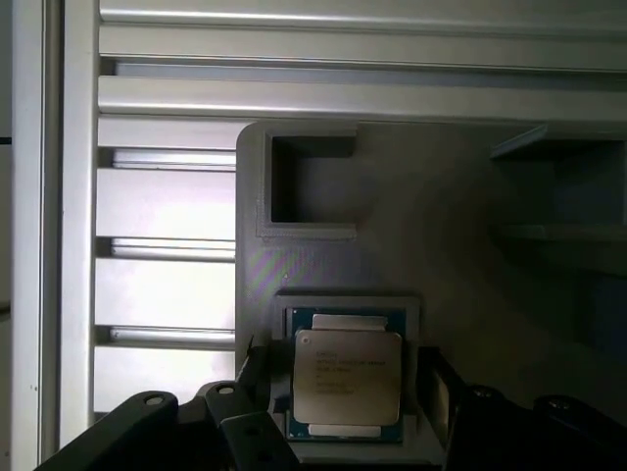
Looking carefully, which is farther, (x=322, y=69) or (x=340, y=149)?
(x=322, y=69)

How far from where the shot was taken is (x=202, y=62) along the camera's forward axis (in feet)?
0.55

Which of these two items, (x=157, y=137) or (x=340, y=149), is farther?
(x=157, y=137)

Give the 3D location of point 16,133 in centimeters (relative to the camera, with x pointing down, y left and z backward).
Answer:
(-4.6, 13.0, -16.7)

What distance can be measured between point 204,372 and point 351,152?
0.12 m

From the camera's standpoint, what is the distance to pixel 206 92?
0.17 m

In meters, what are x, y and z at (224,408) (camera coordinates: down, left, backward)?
(0.041, 0.022, -0.095)

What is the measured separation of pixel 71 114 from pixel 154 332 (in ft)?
0.34

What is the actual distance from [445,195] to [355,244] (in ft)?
0.14

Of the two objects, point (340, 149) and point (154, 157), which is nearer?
point (340, 149)

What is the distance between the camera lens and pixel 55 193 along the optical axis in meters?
0.17

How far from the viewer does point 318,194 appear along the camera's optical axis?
0.16 metres

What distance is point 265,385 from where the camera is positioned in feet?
0.44

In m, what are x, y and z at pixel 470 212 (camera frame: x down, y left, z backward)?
(-0.012, -0.066, -0.163)

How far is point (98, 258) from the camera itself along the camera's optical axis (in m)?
0.17

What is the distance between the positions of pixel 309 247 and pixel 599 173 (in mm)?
110

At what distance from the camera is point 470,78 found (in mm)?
169

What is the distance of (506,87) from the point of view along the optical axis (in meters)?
0.17

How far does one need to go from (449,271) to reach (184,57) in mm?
146

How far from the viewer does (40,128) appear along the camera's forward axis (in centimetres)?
16.7
